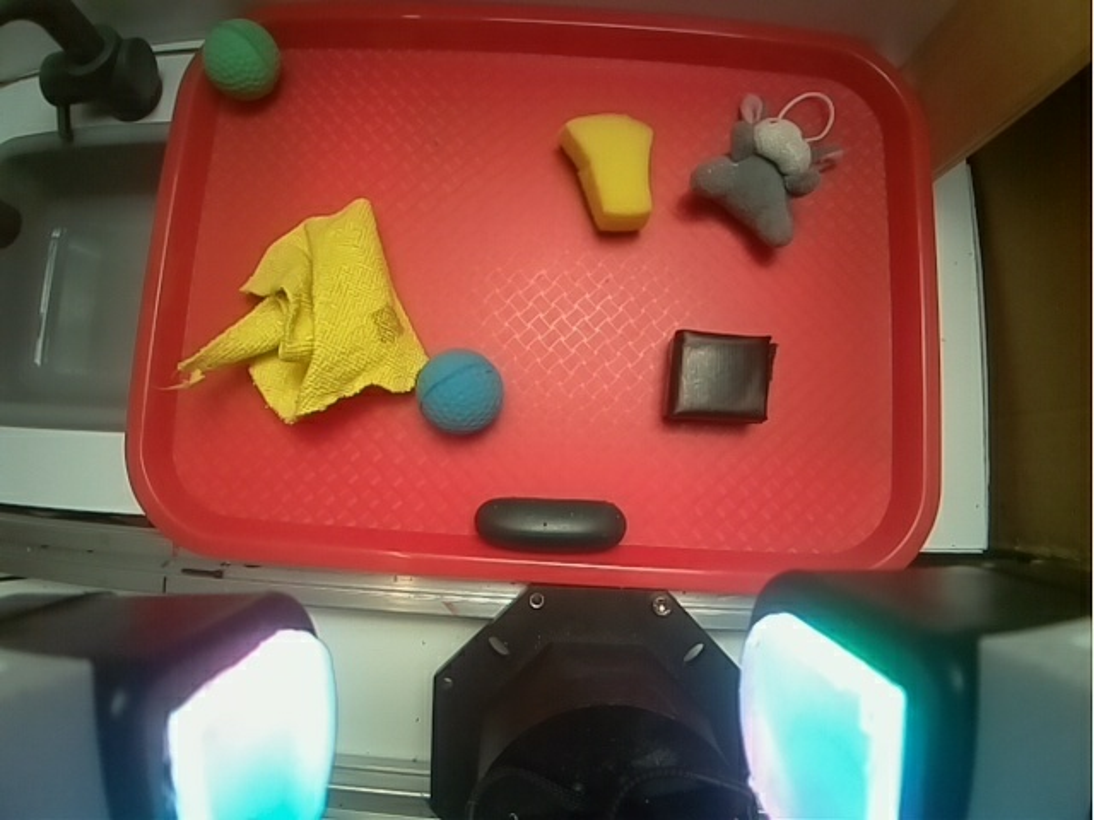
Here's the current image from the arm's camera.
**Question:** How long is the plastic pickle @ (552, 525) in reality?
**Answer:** 7.0 centimetres.

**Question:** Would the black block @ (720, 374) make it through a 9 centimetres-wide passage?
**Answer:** Yes.

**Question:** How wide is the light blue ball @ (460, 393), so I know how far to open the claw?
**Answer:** 3.9 centimetres.

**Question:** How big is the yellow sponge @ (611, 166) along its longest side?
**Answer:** 6.2 centimetres.

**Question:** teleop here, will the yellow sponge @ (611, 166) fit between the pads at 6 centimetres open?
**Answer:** Yes.

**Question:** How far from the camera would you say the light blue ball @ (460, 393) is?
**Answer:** 25.4 centimetres.

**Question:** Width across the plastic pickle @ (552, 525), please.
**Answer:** 2.3 centimetres.

